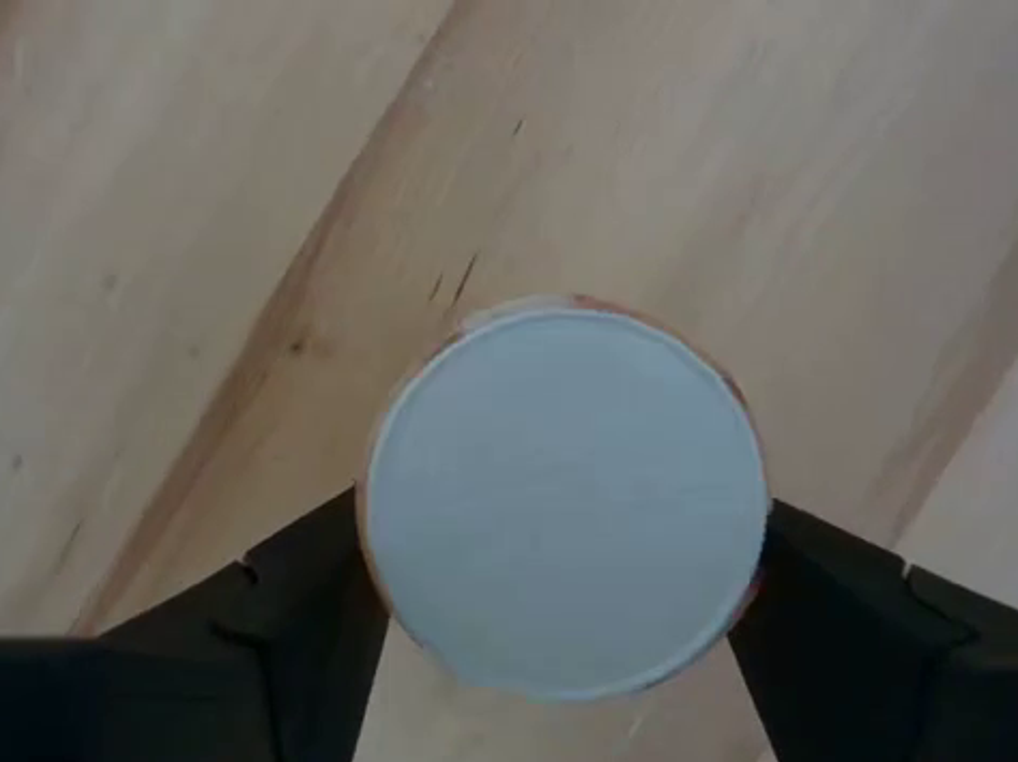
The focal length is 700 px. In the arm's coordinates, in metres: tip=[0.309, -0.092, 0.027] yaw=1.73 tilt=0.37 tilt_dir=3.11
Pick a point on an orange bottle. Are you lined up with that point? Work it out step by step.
Orange bottle: at (568, 499)
Spot straight below the gripper: (561, 514)
Error right in the image ≈ -0.005 m
Error up in the image ≈ 0.008 m
Image right, in the arm's axes = (cos(yaw), sin(yaw)) = (cos(1.73), sin(1.73)) = (-0.159, 0.987)
Image up, in the arm's axes = (-sin(yaw), cos(yaw)) = (-0.987, -0.159)
Move = error right * image right + error up * image up = -0.005 * (-0.159, 0.987) + 0.008 * (-0.987, -0.159) = (-0.007, -0.006) m
Goal = tip + move = (0.309, -0.092) + (-0.007, -0.006) = (0.302, -0.098) m
Distance to move = sqrt((-0.007)^2 + (-0.006)^2) = 0.009 m
Lined up (within 0.02 m)? 0.009 < 0.02, so yes
